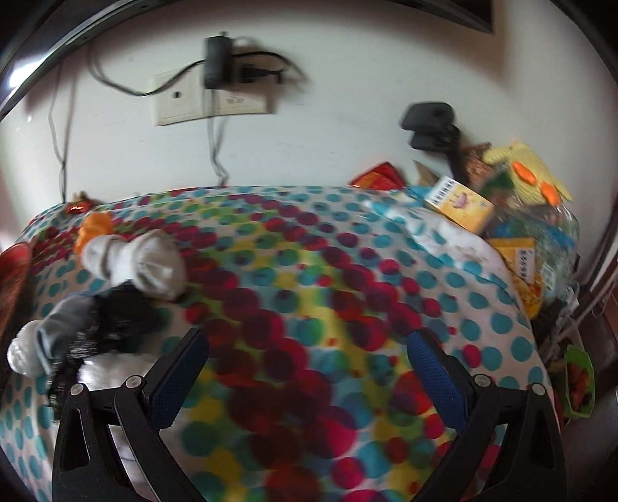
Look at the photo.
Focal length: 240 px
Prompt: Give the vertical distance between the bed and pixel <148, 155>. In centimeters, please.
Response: It's 7.3 cm up.

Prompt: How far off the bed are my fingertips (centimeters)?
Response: The tips are 4.3 cm up.

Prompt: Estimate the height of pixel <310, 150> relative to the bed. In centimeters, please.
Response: It's 5.7 cm up.

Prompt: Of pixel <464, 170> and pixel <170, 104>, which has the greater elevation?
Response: Pixel <170, 104> is higher.

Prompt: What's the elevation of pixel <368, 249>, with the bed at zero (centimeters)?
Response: Its height is 0.0 cm.

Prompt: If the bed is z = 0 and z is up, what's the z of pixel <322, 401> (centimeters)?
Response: It's 0.0 cm up.

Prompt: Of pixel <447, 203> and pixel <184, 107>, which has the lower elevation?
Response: It's pixel <447, 203>.

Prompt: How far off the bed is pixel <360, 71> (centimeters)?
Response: Its height is 19.1 cm.

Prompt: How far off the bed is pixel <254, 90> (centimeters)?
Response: It's 15.3 cm up.

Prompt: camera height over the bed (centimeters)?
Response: The camera is at 15.7 cm.

